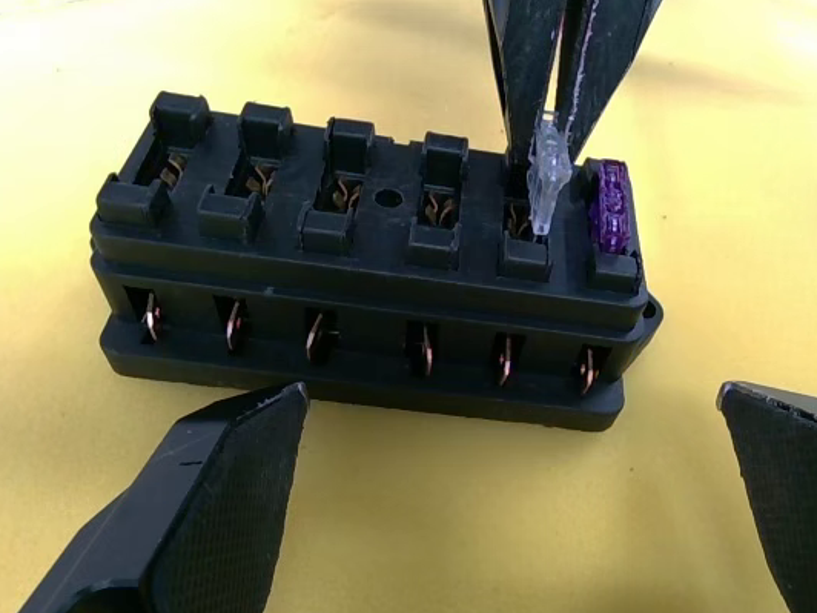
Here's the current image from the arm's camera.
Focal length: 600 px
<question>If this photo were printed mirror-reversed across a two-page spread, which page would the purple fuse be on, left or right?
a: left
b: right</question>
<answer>a</answer>
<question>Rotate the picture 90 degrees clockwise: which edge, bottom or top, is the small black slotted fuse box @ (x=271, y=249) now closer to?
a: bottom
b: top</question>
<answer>b</answer>
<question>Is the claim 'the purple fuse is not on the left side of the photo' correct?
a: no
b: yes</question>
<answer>b</answer>
